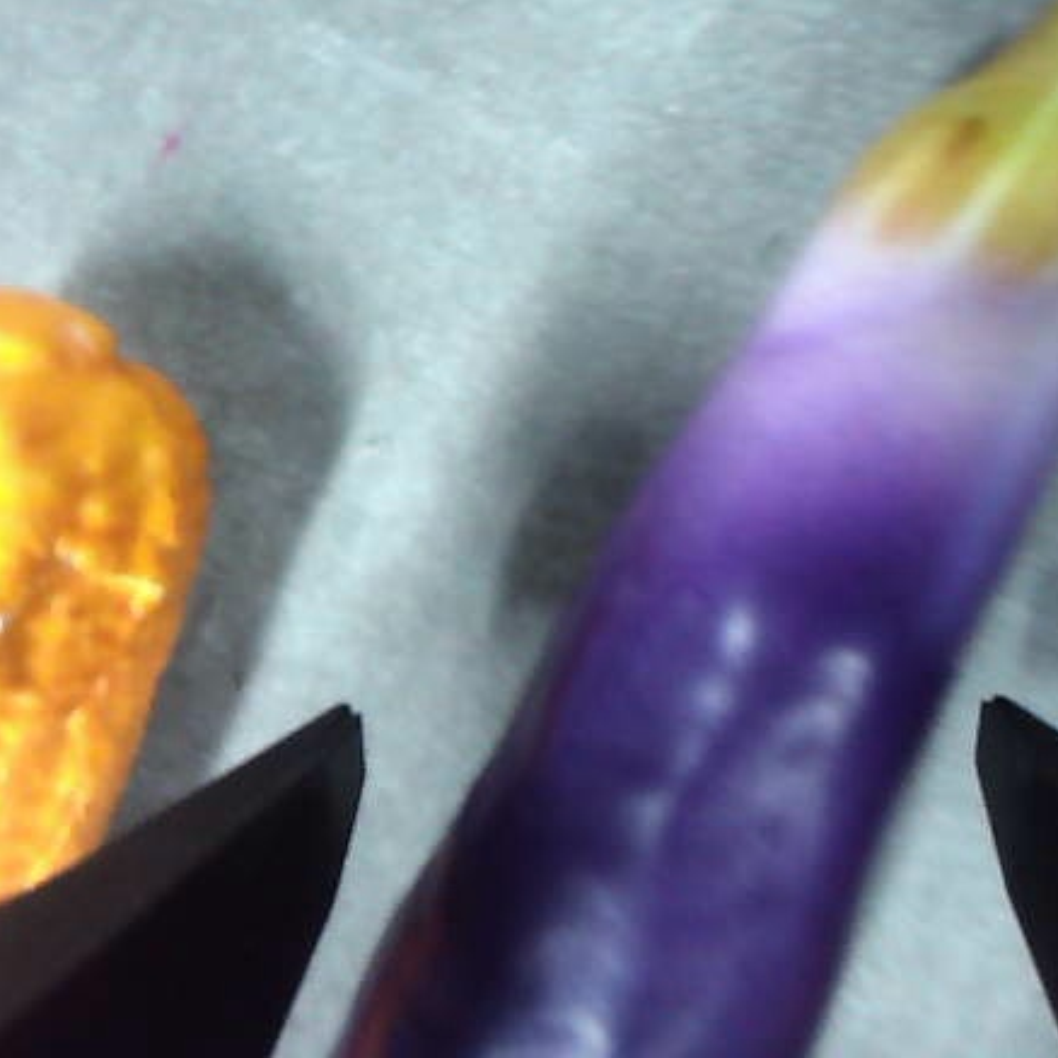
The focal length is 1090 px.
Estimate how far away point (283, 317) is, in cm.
14.0
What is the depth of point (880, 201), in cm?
11.0
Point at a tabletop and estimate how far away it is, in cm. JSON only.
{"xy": [481, 165], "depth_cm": 13.5}
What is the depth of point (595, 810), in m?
0.101
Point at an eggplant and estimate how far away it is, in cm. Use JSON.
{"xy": [771, 696], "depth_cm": 10.2}
